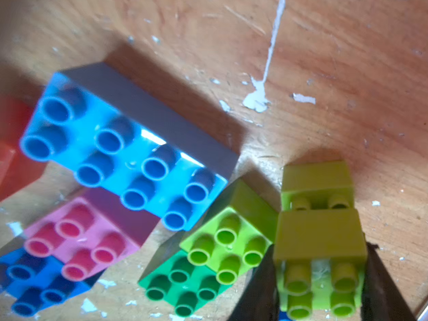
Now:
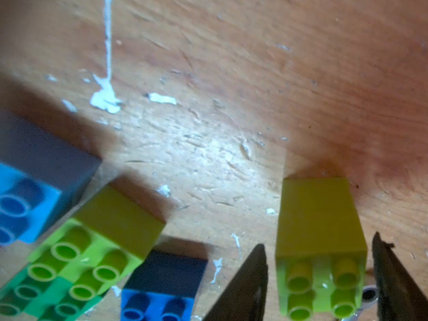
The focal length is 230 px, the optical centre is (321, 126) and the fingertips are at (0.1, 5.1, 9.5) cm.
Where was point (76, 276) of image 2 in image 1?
[218, 263]
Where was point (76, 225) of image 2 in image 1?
[232, 212]
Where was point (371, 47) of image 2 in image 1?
out of view
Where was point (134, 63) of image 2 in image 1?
[288, 67]
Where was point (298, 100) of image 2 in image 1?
[419, 100]
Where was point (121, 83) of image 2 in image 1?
[272, 85]
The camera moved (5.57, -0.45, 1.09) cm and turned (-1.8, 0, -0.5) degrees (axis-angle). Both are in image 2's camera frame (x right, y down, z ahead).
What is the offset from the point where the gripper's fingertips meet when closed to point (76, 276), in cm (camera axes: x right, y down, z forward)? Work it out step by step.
Same point in image 1: (218, 263)
Lens distortion: small
Corrected for the turn = (218, 263) rotated by (1.8, 0, 0.5) degrees = (219, 253)
Shift in x = 219 − 76 = 143 px
Pixels from centre = 219 − 321 = -102 px
Depth = (focal length × move right − pixels from centre × move ahead) ÷ shift = (230 × 5.57 − (-102) × 1.09) ÷ 143 = (1281.1 − (-111.18)) ÷ 143 = 1392.28 ÷ 143 = 9.7 cm
Right of the camera ≈ -10.4 cm
Down from the camera ≈ 5.9 cm
Offset = (right, down, depth) − fingertips = (-10.4, 5.9, 9.7) − (0.1, 5.1, 9.5) = (-10.5, 0.8, 0.2) cm
Would the fingertips close on that exact spot? no
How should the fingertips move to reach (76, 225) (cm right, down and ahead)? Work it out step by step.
Same point in image 1: (232, 212)
Lens distortion: small
Corrected for the turn = (232, 212) rotated by (1.8, 0, 0.5) degrees = (232, 203)
Shift in x = 232 − 76 = 156 px
Pixels from centre = 232 − 321 = -89 px
Depth = (focal length × move right − pixels from centre × move ahead) ÷ shift = (230 × 5.57 − (-89) × 1.09) ÷ 156 = (1281.1 − (-97.01)) ÷ 156 = 1378.11 ÷ 156 = 8.8 cm
Right of the camera ≈ -9.4 cm
Down from the camera ≈ 3.6 cm
Offset = (right, down, depth) − fingertips = (-9.4, 3.6, 8.8) − (0.1, 5.1, 9.5) = (-9.5, -1.5, -0.7) cm
Would the fingertips close on that exact spot? no
